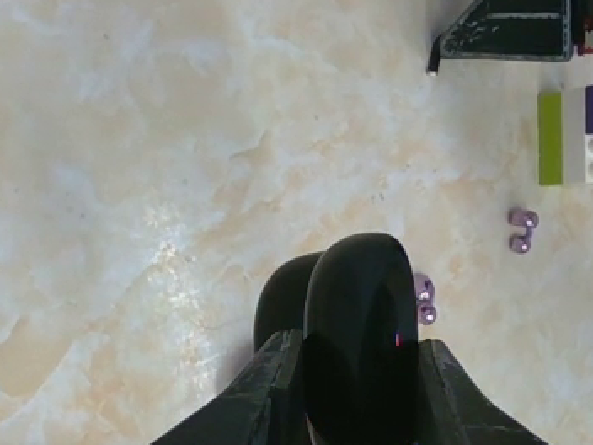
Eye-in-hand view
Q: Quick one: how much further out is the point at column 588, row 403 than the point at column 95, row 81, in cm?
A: Approximately 20.0 cm.
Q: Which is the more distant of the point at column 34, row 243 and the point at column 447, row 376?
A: The point at column 34, row 243 is further.
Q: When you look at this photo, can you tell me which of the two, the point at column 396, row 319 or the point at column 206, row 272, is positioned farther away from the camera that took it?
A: I'd go with the point at column 206, row 272.
